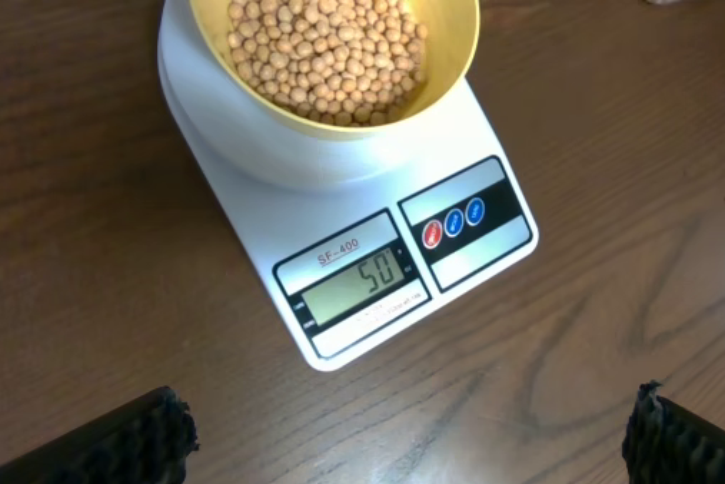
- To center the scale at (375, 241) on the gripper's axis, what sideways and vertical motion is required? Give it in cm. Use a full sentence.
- In the gripper's frame, pointing the fingers straight at the scale at (375, 241) calls for a shift of 1.9 centimeters left and 2.7 centimeters down.
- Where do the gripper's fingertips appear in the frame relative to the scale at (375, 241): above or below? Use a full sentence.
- The gripper's fingertips appear below the scale at (375, 241) in the frame.
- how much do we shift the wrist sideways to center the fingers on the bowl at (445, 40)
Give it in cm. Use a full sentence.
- Measured sideways from the fingers, the position of the bowl at (445, 40) is 1.6 centimeters right.
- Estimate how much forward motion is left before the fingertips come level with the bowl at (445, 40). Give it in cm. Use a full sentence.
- The forward distance from the fingertips along the gripper's pointing direction to the bowl at (445, 40) is 17.5 centimeters.
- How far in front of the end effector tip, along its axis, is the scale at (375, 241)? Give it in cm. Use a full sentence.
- To be level with the scale at (375, 241), the gripper must still advance 15.2 centimeters.
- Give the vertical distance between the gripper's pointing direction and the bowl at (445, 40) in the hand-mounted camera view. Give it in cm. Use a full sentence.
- In the tool frame, the up-or-down offset from the tool line to the bowl at (445, 40) is 6.8 centimeters up.
